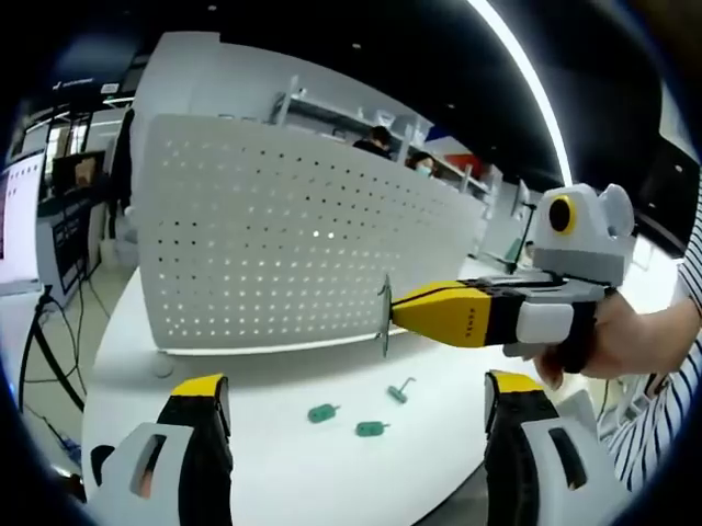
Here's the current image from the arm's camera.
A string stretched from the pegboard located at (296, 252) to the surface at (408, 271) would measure 0.25 m.
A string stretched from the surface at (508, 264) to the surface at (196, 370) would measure 2.48 m.
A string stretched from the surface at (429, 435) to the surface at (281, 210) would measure 0.42 m.
